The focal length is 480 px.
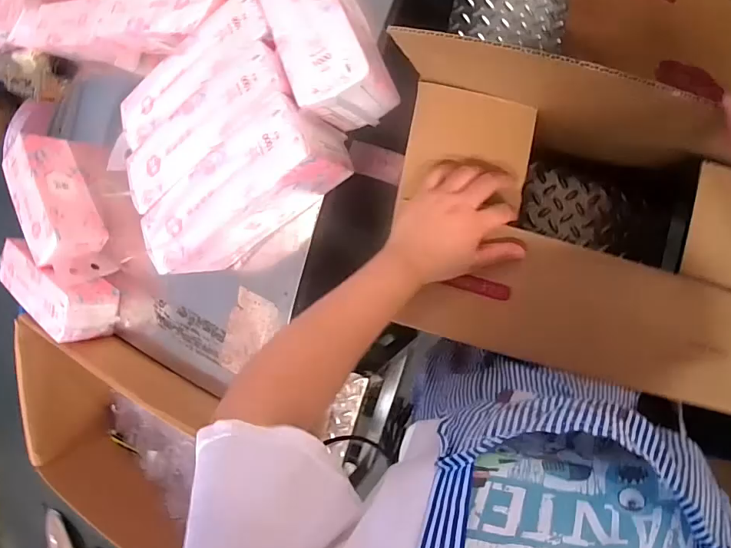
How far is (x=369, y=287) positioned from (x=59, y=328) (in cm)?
55.0

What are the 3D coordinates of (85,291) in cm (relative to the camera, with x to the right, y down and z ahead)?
(-46.1, 3.1, 67.6)

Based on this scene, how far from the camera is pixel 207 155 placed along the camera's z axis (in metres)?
0.518

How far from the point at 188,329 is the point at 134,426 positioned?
0.459 m

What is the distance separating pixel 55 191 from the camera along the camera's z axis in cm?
68.9

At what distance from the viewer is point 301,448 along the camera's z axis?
12.45 inches

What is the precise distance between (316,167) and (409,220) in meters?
0.127

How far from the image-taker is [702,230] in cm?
39.0

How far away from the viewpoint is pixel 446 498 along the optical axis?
9.45 inches

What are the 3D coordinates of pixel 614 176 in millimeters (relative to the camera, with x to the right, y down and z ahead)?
(438, -174, 744)

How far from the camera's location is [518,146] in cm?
46.7

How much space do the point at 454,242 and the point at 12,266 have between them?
779 mm

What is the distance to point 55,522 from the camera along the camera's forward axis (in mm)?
2420

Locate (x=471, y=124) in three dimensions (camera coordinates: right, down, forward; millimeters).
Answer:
(109, -156, 469)

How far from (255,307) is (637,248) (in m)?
0.649

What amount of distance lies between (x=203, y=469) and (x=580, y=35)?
797mm

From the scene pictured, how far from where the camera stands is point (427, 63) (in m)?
0.465

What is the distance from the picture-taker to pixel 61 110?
145.2 cm
